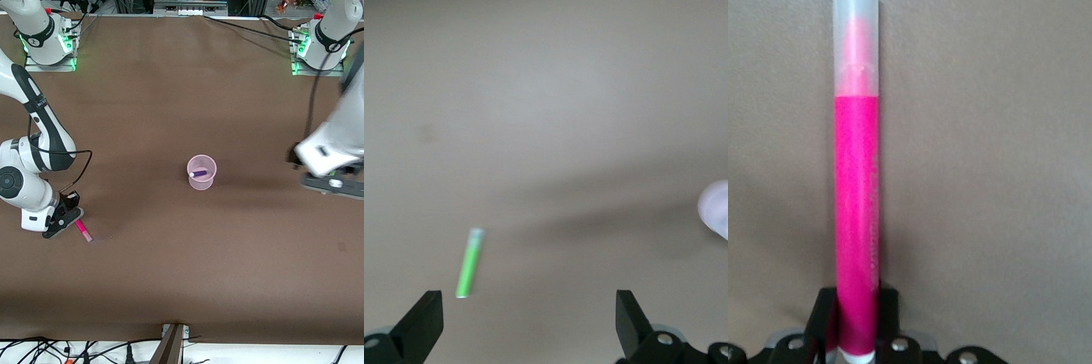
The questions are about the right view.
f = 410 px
Q: What's the camera's distance to the pale translucent cap at <855, 42>? Tell me briefly.
A: About 5.0 in.
Q: Tell me how far it is between the pale translucent cap at <855, 42> and the spot at pixel <1042, 314>. Tell me briefly.
A: That's roughly 4.8 in.
Q: Depth-wise, which is further back, the spot at pixel <797, 336> or the spot at pixel <855, 328>? Tell me briefly.
A: My answer is the spot at pixel <855, 328>.
Q: Does the spot at pixel <1042, 314> appear closer to the camera than the spot at pixel <853, 192> in this picture?
A: No
Q: Roughly how far is the spot at pixel <1025, 219> from the spot at pixel <855, 328> in the actual scene? Tell me briefly.
A: Estimated: 2.8 in.
Q: How far away does the spot at pixel <1061, 58> sit from the point where this was shot? Tell me briefly.
A: Around 5.6 in.
Q: what depth is the spot at pixel <945, 238> at
Tell me briefly.
A: It's roughly 6.0 in from the lens.
Q: In this picture, how far from the camera is the spot at pixel <1025, 219>? Tell me briefly.
A: 6.0 in from the camera.
